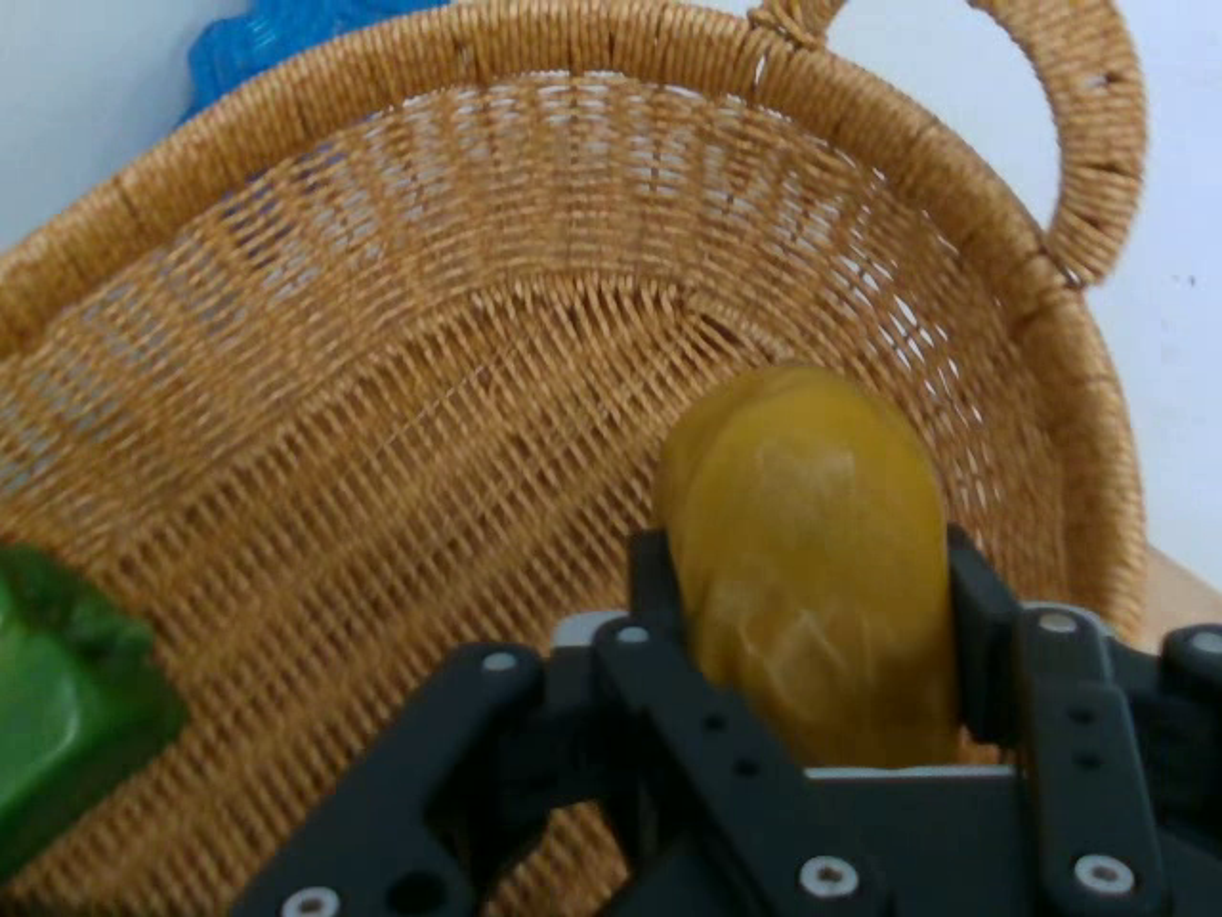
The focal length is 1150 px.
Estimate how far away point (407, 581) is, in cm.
31.5
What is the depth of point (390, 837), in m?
0.107
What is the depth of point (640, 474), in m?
0.322
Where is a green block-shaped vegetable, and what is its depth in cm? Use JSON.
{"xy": [58, 698], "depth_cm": 24.7}
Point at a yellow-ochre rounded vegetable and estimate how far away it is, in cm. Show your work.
Location: (820, 562)
Opposite edges: (679, 589), (948, 554)
Apparent size = sqrt((948 - 679)^2 + (589 - 554)^2) = 271 px
True size ≈ 4.0 cm
Distance from the camera = focal length * true size / apparent size = 1150 * 4.0 / 271 = 17.0 cm
